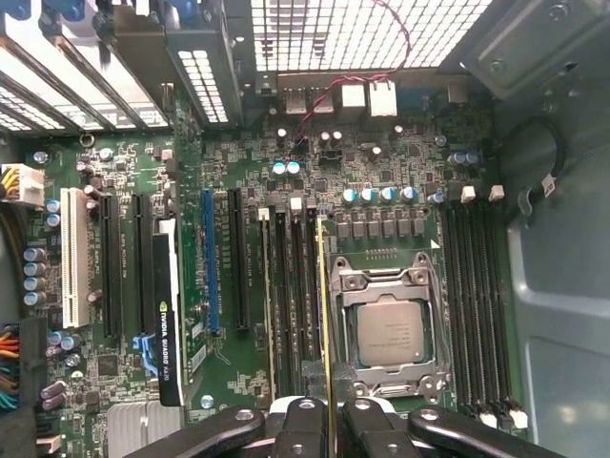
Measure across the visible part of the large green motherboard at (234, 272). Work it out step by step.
Real size ≈ 30.4 cm
Endpoints: (46, 294), (500, 243)
Size in pixels = √((500 − 46)² + (294 − 243)²) = 457 px
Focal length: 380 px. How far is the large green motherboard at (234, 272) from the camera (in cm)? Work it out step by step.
Distance = focal length × real size ÷ size in pixels = 380 × 30.4 ÷ 457 = 25.3 cm
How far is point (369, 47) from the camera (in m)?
0.20
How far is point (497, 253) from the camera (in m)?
0.26
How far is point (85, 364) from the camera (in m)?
0.24
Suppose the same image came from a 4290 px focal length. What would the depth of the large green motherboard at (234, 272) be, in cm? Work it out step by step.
Distance = focal length × real size ÷ size in pixels = 4290 × 30.4 ÷ 457 = 285.4 cm
